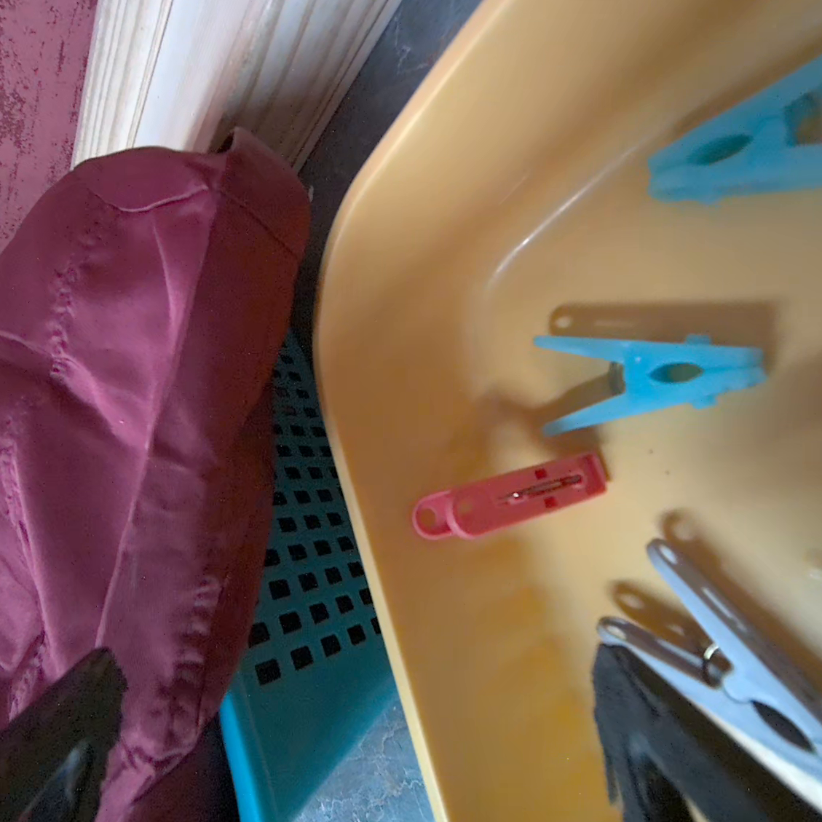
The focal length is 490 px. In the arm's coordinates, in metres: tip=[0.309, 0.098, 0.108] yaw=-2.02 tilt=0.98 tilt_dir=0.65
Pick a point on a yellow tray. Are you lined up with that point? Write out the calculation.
Yellow tray: pixel (502, 234)
Spot straight below the gripper: (596, 564)
Gap right in the picture ≈ -0.028 m
Gap up in the picture ≈ 0.095 m
Picture right, in the arm's axes = (cos(yaw), sin(yaw)) = (cos(-2.02), sin(-2.02)) = (-0.434, -0.901)
Picture up, in the arm's axes = (-sin(yaw), cos(yaw)) = (0.901, -0.434)
Move = gap right × picture right + gap up × picture up = -0.028 × (-0.434, -0.901) + 0.095 × (0.901, -0.434) = (0.098, -0.016) m
Target = tip + move = (0.309, 0.098) + (0.098, -0.016) = (0.407, 0.082) m
Length of the move = √(0.098² + (-0.016)²) = 0.099 m
Lined up (within 0.02 m)? 0.099 ≥ 0.02, so no
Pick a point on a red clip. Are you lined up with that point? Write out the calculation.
Red clip: pixel (469, 510)
Spot straight below the gripper: (596, 564)
Gap right in the picture ≈ -0.007 m
Gap up in the picture ≈ 0.022 m
Picture right, in the arm's axes = (cos(yaw), sin(yaw)) = (cos(-2.02), sin(-2.02)) = (-0.434, -0.901)
Picture up, in the arm's axes = (-sin(yaw), cos(yaw)) = (0.901, -0.434)
Move = gap right × picture right + gap up × picture up = -0.007 × (-0.434, -0.901) + 0.022 × (0.901, -0.434) = (0.023, -0.003) m
Target = tip + move = (0.309, 0.098) + (0.023, -0.003) = (0.332, 0.095) m
Length of the move = √(0.023² + (-0.003)²) = 0.023 m
Lined up (within 0.02 m)? 0.023 ≥ 0.02, so no
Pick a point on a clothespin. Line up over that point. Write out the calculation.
Clothespin: pixel (740, 156)
Spot straight below the gripper: (596, 564)
Gap right in the picture ≈ 0.034 m
Gap up in the picture ≈ 0.101 m
Picture right, in the arm's axes = (cos(yaw), sin(yaw)) = (cos(-2.02), sin(-2.02)) = (-0.434, -0.901)
Picture up, in the arm's axes = (-sin(yaw), cos(yaw)) = (0.901, -0.434)
Move = gap right × picture right + gap up × picture up = 0.034 × (-0.434, -0.901) + 0.101 × (0.901, -0.434) = (0.076, -0.074) m
Target = tip + move = (0.309, 0.098) + (0.076, -0.074) = (0.385, 0.024) m
Length of the move = √(0.076² + (-0.074)²) = 0.106 m
Lined up before moving (within 0.02 m)? 0.106 ≥ 0.02, so no
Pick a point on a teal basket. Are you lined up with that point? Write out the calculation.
Teal basket: pixel (313, 689)
Spot straight below the gripper: (596, 564)
Gap right in the picture ≈ -0.052 m
Gap up in the picture ≈ -0.038 m
Picture right, in the arm's axes = (cos(yaw), sin(yaw)) = (cos(-2.02), sin(-2.02)) = (-0.434, -0.901)
Picture up, in the arm's axes = (-sin(yaw), cos(yaw)) = (0.901, -0.434)
Move = gap right × picture right + gap up × picture up = -0.052 × (-0.434, -0.901) + (-0.038) × (0.901, -0.434) = (-0.012, 0.063) m
Target = tip + move = (0.309, 0.098) + (-0.012, 0.063) = (0.297, 0.161) m
Length of the move = √((-0.012)² + 0.063²) = 0.064 m
Lined up (within 0.02 m)? 0.064 ≥ 0.02, so no
